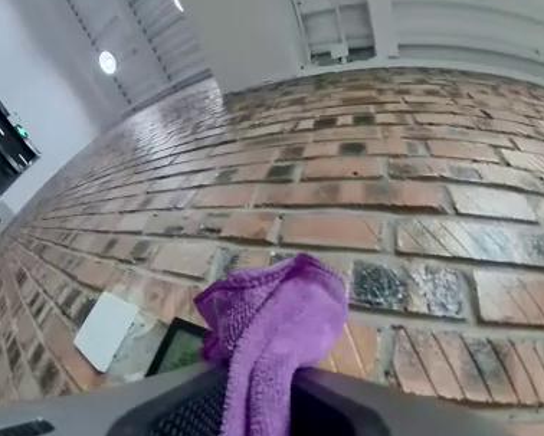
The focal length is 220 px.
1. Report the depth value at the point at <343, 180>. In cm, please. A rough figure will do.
29
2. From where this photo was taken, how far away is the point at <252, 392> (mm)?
71
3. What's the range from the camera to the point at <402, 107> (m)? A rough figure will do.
0.43
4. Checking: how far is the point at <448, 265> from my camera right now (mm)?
166
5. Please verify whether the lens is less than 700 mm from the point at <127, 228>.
yes
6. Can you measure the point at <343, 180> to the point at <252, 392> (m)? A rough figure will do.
0.27
